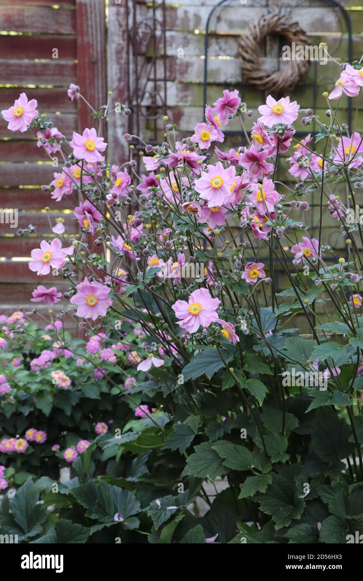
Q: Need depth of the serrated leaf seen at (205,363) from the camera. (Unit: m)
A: 1.21 m.
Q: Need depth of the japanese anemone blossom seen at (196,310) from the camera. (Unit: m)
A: 1.18 m.
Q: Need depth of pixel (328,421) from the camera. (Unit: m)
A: 1.27 m.
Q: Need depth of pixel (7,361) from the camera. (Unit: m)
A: 1.81 m.
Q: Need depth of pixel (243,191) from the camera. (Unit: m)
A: 1.19 m.
